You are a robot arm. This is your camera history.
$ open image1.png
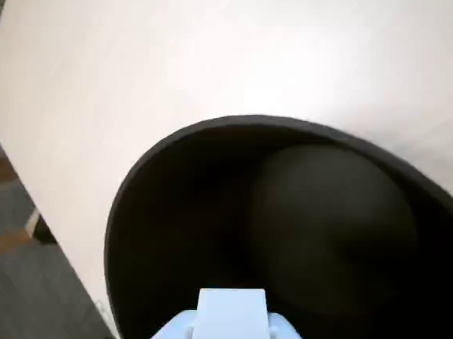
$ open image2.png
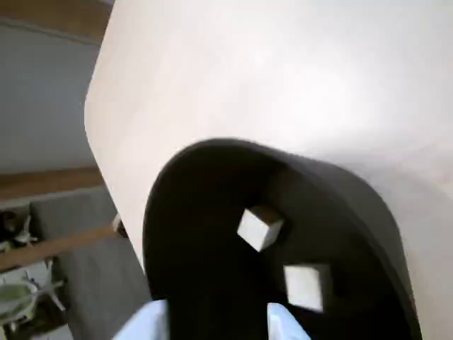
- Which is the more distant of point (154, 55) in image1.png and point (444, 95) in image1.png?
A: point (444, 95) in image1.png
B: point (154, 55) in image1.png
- B
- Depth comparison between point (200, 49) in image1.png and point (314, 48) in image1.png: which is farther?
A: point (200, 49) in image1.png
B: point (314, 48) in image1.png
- A
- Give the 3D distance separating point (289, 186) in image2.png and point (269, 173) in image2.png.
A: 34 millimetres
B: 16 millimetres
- B
